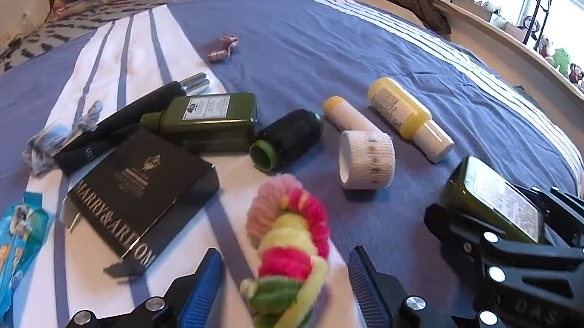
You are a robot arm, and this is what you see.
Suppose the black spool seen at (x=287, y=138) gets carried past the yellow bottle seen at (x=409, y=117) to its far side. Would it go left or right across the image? right
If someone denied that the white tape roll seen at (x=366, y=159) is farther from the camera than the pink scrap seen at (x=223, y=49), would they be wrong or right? right
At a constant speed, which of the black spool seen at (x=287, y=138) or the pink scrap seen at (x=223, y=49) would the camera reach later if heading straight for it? the pink scrap
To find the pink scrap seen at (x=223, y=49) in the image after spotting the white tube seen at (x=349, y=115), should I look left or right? left
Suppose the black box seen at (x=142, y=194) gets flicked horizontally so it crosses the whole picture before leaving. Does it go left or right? right
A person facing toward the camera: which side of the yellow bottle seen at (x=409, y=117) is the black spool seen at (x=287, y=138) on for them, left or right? right
